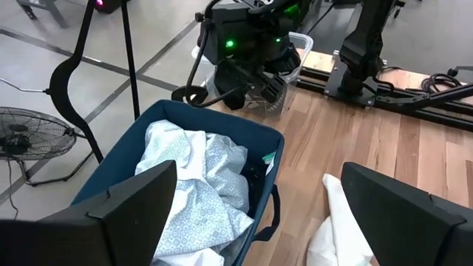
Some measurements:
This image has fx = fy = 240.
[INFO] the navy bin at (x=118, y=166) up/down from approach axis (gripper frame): Down by 151 millimetres.
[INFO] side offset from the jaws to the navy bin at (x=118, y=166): Left by 233 millimetres.
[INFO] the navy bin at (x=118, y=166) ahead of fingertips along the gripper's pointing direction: 299 millimetres.
